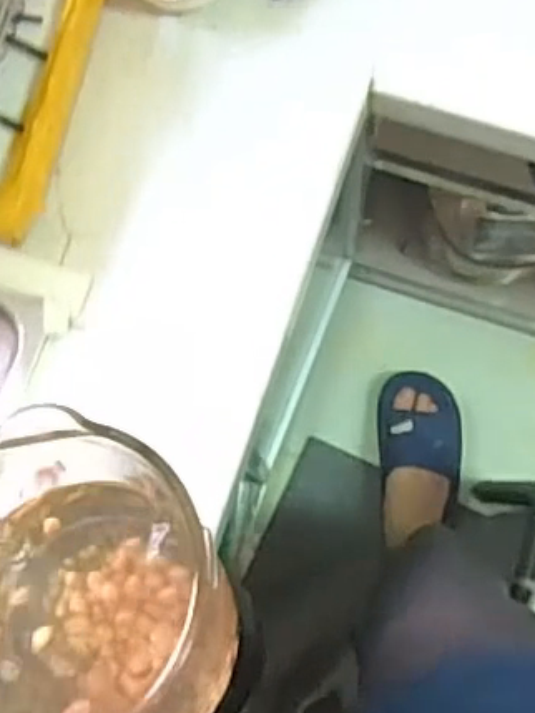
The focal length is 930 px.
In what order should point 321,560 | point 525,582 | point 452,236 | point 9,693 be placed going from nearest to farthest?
point 9,693
point 525,582
point 452,236
point 321,560

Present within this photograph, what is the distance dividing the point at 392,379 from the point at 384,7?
69.0 centimetres

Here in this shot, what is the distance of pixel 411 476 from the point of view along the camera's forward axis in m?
1.317

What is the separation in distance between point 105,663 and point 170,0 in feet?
1.709

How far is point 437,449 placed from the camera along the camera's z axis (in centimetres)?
133.8

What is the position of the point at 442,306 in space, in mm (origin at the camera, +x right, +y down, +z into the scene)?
(262, -75, 1387)

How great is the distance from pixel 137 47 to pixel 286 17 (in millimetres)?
130

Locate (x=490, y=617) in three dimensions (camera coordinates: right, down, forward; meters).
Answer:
(0.159, 0.185, 0.675)

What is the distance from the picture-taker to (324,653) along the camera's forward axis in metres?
1.138

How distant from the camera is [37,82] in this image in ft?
2.472

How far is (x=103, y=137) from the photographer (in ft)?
2.502

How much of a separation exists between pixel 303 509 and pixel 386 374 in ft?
0.776

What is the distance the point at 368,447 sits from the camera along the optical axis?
1.426m

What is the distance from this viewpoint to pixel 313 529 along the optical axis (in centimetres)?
141.8

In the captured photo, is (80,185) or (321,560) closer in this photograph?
(80,185)

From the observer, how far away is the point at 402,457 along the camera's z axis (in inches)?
52.58

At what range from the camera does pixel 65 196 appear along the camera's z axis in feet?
2.470

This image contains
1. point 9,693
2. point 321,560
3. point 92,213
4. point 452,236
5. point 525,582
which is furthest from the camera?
point 321,560

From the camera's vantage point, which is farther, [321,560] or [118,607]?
[321,560]

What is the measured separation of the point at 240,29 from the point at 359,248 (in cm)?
65.1

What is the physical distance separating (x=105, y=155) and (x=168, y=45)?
0.369 ft

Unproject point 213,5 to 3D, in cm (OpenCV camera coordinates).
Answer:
(-4.6, -30.0, 78.1)
